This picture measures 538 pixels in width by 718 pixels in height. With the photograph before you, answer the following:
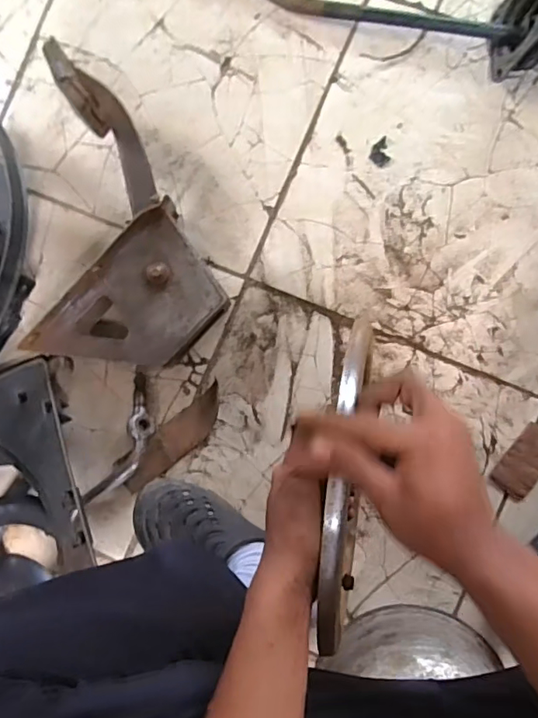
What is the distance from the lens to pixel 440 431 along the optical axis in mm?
329

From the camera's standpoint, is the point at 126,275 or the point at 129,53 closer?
the point at 126,275

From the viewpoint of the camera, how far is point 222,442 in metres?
0.675

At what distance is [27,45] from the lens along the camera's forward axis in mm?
759

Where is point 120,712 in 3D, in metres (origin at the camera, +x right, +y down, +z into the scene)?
(-0.098, 0.233, 0.330)

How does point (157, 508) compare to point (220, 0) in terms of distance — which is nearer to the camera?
point (157, 508)

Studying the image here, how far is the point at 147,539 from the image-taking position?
626 millimetres

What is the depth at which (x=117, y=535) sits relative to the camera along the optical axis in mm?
668

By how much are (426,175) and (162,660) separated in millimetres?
609

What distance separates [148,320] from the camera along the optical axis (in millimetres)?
644

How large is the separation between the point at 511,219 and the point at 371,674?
548 mm

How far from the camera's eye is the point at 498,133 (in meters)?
0.675

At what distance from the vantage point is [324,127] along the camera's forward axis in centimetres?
70.5

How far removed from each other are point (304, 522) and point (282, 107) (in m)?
0.554

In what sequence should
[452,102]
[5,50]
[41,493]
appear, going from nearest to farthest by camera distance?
1. [41,493]
2. [452,102]
3. [5,50]

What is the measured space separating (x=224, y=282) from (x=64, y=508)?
33.5cm

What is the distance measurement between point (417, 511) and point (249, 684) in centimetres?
15.5

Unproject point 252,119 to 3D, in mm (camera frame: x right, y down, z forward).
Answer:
(-19, -297, 716)

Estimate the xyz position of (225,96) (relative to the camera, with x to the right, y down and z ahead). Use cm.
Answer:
(-5.4, -32.9, 72.6)

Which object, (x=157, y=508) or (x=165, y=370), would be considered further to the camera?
(x=165, y=370)

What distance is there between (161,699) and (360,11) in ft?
2.556

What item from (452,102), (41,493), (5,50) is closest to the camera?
(41,493)

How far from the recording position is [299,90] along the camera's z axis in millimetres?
711
